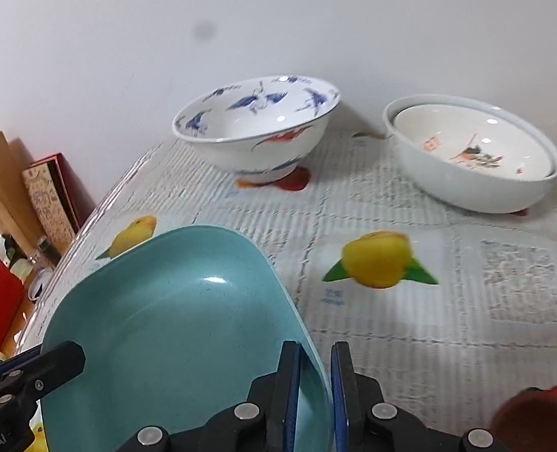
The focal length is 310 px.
**Question:** Could you estimate how much farther the point at (x=318, y=157) is from the camera than the point at (x=187, y=355)?
**Answer:** 231 mm

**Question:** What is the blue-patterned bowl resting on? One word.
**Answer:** Tablecloth

**Question:** Under 470 mm from the camera, the worktop at (x=410, y=311)? Reply YES or NO.
**Answer:** YES

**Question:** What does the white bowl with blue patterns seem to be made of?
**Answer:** It seems to be made of ceramic.

**Question:** Find the real distance, not the image one, between the brown dish at (x=542, y=428) and the worktop at (x=410, y=311).
**Answer:** 127 mm

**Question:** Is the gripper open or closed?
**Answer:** The gripper is closed.

